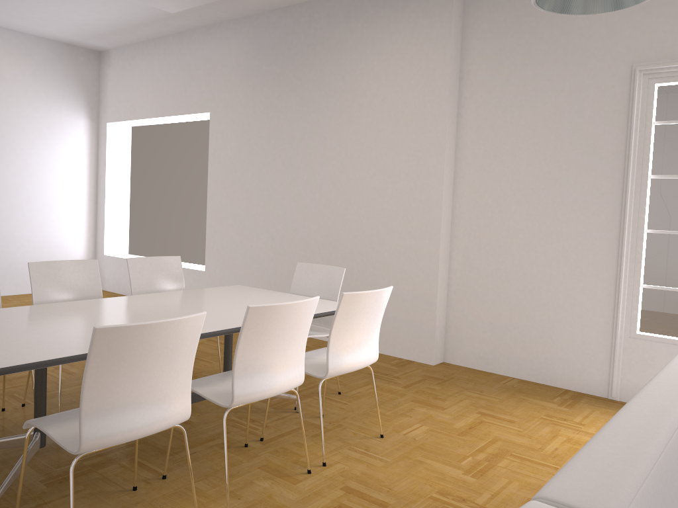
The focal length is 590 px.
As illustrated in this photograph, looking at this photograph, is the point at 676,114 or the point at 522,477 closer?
the point at 522,477

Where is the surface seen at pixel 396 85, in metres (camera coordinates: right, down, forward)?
(0.53, -1.45, 5.44)

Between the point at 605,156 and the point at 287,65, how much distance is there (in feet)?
11.1

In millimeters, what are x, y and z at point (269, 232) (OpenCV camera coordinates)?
(-774, -102, 6504)

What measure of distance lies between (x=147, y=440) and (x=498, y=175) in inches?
135

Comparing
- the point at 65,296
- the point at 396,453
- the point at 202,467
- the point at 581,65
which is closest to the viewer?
the point at 202,467

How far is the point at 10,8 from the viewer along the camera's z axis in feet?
22.2

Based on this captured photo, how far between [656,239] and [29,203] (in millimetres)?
7524

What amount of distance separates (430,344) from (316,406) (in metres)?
1.58

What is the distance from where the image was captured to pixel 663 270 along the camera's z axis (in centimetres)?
430

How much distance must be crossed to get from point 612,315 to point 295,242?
3157 mm

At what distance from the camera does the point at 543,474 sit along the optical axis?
312cm

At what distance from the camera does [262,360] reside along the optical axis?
2.70m

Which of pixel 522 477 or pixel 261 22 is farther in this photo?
pixel 261 22

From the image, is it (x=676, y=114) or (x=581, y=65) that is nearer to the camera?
(x=676, y=114)

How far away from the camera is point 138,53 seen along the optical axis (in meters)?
8.01

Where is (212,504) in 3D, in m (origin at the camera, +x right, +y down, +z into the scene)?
(-0.57, 1.19, 2.66)

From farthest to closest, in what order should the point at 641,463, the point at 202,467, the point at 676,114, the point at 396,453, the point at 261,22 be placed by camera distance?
the point at 261,22
the point at 676,114
the point at 396,453
the point at 202,467
the point at 641,463

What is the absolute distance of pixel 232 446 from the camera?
3297mm

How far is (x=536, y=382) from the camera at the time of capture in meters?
4.85

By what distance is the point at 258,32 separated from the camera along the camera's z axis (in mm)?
6558

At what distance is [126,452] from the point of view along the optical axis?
317 centimetres

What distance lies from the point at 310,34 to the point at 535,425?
4.34 metres
